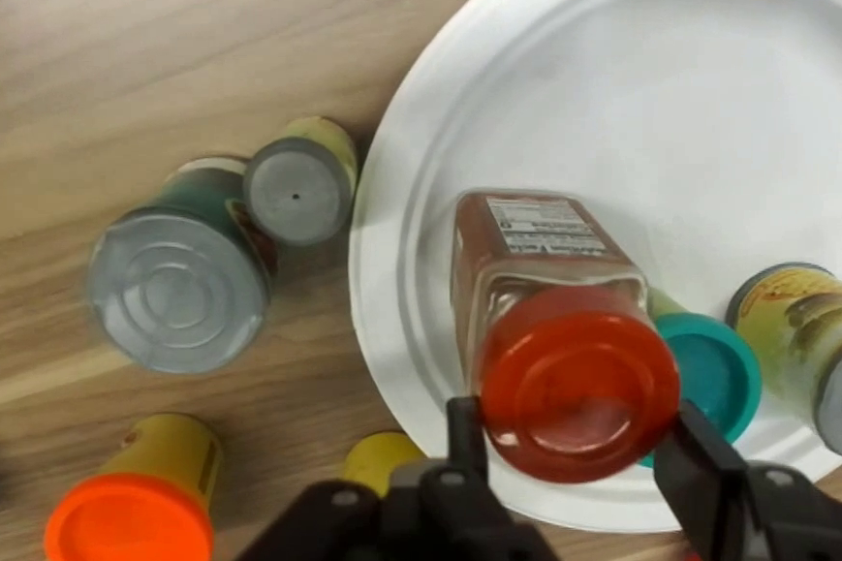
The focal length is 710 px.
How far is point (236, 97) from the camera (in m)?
0.222
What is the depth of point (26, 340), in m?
0.252
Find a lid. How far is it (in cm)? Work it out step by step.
Pixel: (128, 532)
Endpoints: (45, 541), (212, 541)
Size in the image = 212 − 45 = 167 px
Actual size ≈ 5.1 cm
Distance = focal length × actual size ÷ size in the image = 710 × 5.1 ÷ 167 = 21.7 cm
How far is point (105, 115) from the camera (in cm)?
22.2
